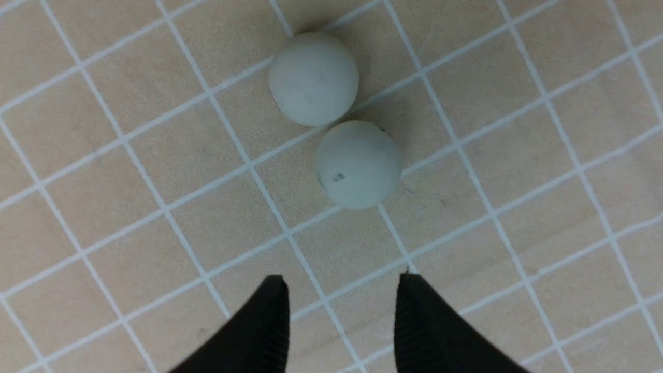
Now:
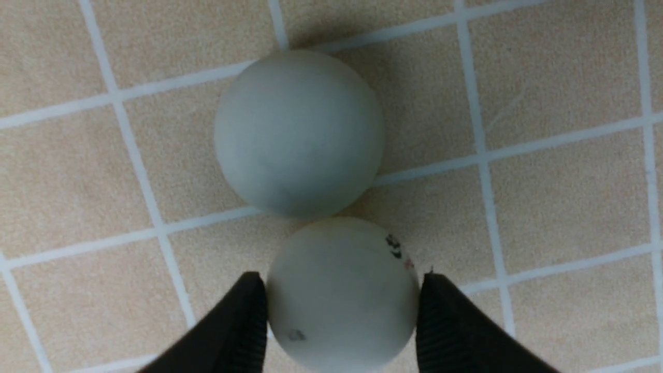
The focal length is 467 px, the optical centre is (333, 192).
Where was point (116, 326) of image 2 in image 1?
[236, 231]
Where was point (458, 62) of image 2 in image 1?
[391, 22]
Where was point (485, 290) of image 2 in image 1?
[448, 152]
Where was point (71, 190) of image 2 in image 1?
[195, 154]
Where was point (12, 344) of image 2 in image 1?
[178, 258]
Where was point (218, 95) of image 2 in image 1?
[263, 77]
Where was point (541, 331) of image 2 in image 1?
[492, 170]
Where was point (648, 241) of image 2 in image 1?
[540, 95]
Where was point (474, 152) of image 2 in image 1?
[416, 70]
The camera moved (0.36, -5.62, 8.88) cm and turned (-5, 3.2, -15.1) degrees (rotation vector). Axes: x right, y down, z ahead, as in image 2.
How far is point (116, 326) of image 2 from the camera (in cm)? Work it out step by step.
Match in image 1: (236, 231)
Lens distortion: small
Without the rotation = (236, 231) rotated by (5, -3.2, 15.1) degrees = (207, 160)
Parallax in y = 160 - 326 = -166 px
Pixels from centre = 160 - 192 = -32 px
Depth = (focal length * move down - pixels from centre * move ahead) / parallax = (467 * (-5.62) - (-32) * 8.88) / (-166) = (-2624.54 - (-284.16)) / (-166) = -2340.38 / (-166) = 14.1 cm
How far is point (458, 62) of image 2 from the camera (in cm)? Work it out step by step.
Match in image 1: (391, 22)
Lens distortion: small
Without the rotation = (391, 22) rotated by (5, -3.2, 15.1) degrees = (415, -5)
Parallax in y = -5 - 62 = -67 px
Pixels from centre = -5 - 192 = -197 px
Depth = (focal length * move down - pixels from centre * move ahead) / parallax = (467 * (-5.62) - (-197) * 8.88) / (-67) = (-2624.54 - (-1749.36)) / (-67) = -875.18 / (-67) = 13.1 cm
